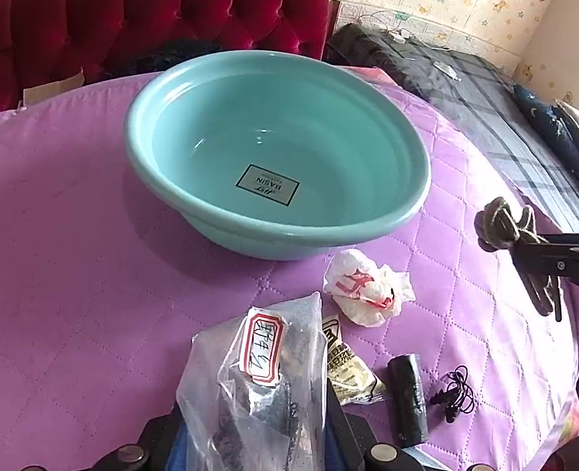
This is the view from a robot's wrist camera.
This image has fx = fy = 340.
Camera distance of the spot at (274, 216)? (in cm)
33.7 centimetres
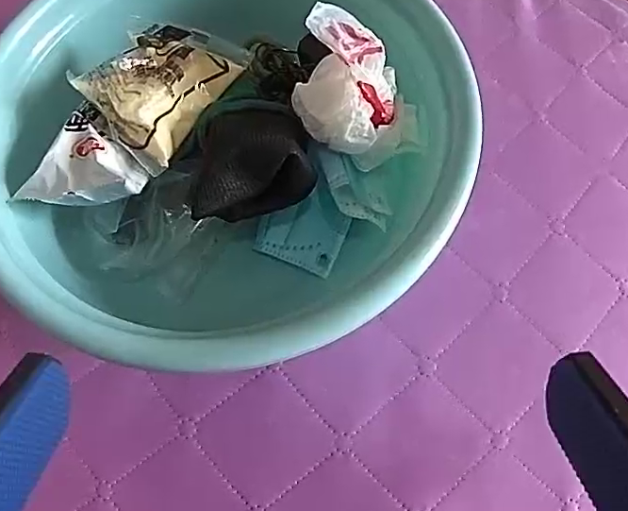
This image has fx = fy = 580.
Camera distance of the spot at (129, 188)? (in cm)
27.0 centimetres
